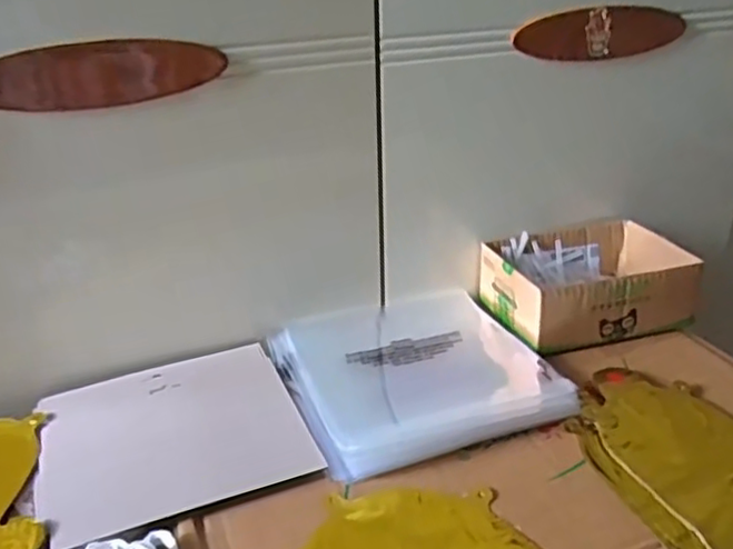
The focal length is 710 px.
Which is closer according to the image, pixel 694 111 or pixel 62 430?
pixel 62 430

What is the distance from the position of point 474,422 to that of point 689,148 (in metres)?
0.459

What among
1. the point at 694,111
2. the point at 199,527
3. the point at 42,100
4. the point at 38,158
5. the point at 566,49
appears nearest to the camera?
the point at 199,527

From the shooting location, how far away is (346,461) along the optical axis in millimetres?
534

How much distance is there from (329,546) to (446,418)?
15.5 cm

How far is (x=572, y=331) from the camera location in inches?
26.36

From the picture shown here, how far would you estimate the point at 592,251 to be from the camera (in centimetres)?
78.2

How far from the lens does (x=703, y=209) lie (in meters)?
0.860

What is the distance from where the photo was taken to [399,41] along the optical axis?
638 millimetres

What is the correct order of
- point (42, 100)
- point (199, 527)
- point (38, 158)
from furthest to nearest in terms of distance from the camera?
point (38, 158) > point (42, 100) > point (199, 527)

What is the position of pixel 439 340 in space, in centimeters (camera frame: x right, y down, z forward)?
(7.1, 6.4, 68.3)

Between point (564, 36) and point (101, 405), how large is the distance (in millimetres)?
544

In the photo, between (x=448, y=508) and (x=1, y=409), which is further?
(x=1, y=409)

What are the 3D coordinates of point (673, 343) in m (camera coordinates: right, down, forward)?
(0.304, 0.069, 0.692)

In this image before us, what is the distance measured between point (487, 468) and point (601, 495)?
8.4cm

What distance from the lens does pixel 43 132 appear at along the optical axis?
0.608 metres

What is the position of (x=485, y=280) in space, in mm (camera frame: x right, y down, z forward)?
(127, 7, 747)

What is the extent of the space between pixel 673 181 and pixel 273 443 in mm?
571

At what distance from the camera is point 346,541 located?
474mm

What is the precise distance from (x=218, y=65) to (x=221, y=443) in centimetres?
30.6

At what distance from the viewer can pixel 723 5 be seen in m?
0.755

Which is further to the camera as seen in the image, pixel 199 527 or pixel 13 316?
pixel 13 316

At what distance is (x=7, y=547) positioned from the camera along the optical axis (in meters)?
0.480
